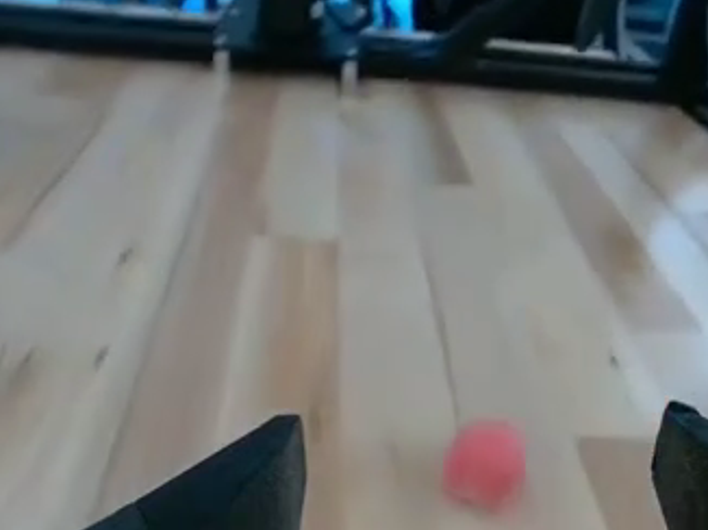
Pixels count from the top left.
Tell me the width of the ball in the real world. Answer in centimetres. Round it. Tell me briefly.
To fit around the ball, the fingers should spread 3cm.
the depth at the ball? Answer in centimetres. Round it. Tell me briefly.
The ball has a depth from the camera of 23cm.
